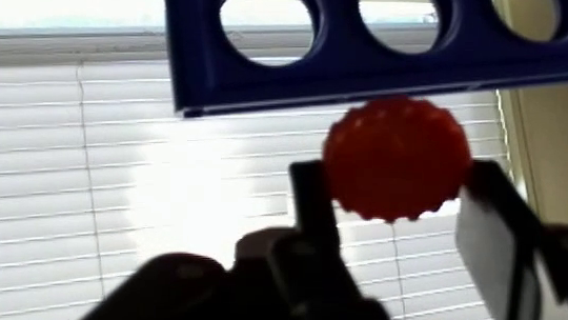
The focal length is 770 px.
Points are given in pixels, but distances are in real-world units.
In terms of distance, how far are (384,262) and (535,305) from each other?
2.415 ft

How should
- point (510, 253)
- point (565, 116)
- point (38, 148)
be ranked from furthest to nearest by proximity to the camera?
1. point (565, 116)
2. point (38, 148)
3. point (510, 253)

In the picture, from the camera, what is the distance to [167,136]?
30.89 inches

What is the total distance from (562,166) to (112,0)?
0.538 m

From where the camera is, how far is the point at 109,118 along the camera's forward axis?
2.503 ft

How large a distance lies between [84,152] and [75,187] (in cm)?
3.6

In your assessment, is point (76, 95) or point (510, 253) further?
point (76, 95)

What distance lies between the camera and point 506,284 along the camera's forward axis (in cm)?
14.2

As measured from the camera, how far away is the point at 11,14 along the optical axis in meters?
0.767

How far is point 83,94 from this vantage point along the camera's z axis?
75.5cm

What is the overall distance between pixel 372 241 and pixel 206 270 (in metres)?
0.747

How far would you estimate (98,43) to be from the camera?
0.765 metres

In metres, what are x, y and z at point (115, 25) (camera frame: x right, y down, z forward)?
(-0.176, -0.140, 0.792)

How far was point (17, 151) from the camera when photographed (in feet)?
2.378

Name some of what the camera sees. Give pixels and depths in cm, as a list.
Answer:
- red disc [397, 152]: 15.6 cm

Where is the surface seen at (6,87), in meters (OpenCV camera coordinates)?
(-0.266, -0.069, 0.727)

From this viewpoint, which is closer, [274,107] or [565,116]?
[274,107]

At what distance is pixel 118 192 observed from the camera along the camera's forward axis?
2.489 ft
